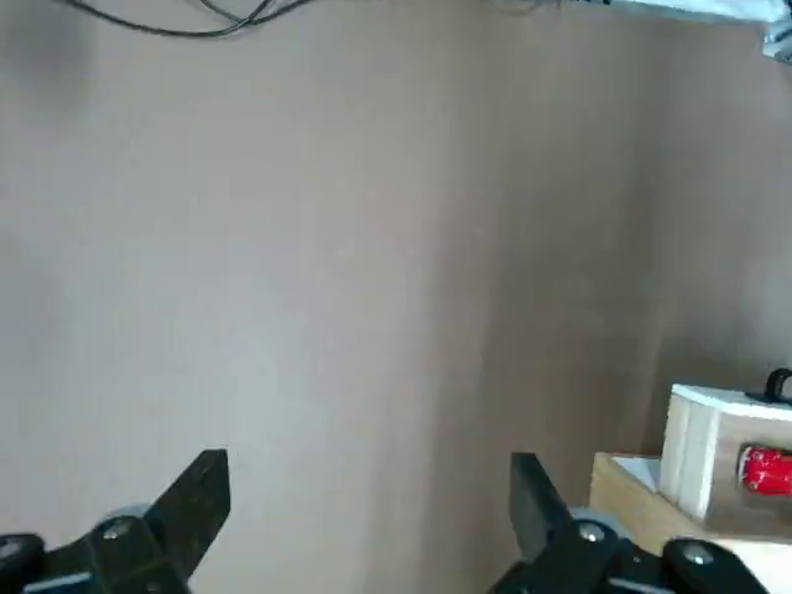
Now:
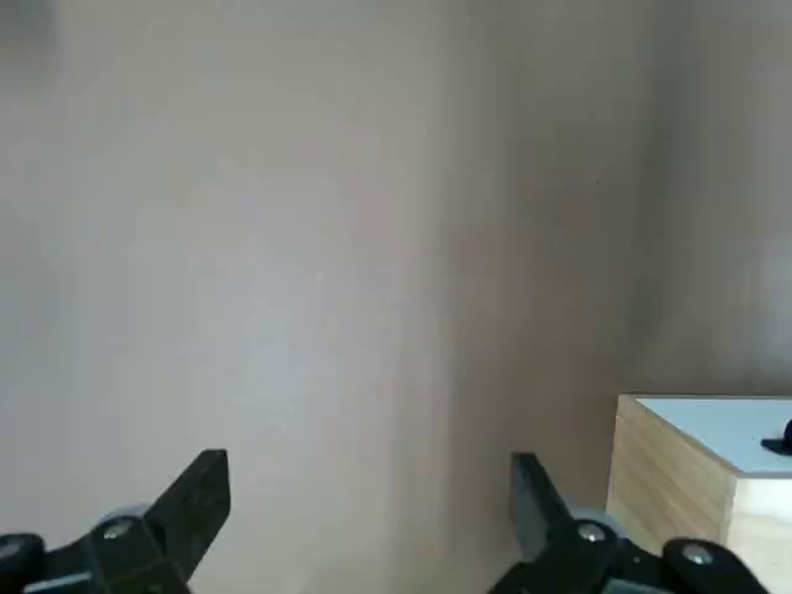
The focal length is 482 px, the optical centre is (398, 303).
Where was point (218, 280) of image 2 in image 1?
[214, 314]
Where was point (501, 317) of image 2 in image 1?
[485, 368]
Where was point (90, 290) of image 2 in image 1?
[88, 316]
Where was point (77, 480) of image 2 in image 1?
[48, 508]
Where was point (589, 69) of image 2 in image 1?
[575, 145]
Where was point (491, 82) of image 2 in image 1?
[486, 150]
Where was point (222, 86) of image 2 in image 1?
[236, 135]
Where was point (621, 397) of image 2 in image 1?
[598, 455]
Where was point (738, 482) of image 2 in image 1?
hidden
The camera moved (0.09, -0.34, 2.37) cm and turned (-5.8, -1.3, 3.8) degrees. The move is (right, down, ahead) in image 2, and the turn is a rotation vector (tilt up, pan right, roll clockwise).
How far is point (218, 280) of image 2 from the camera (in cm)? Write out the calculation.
Same point in image 1: (214, 314)
Lens distortion: small
Without the rotation = (214, 314) rotated by (5.8, 1.3, -3.8) degrees = (226, 277)
Shift in x = 226 - 218 = 8 px, too small to triangulate
Depth by eye: about 57.1 cm
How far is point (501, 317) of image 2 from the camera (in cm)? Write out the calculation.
Same point in image 1: (485, 368)
Lens distortion: small
Without the rotation = (485, 368) rotated by (5.8, 1.3, -3.8) degrees = (498, 313)
Shift in y = 313 - 317 = -4 px, too small to triangulate
Depth by eye: about 58.8 cm
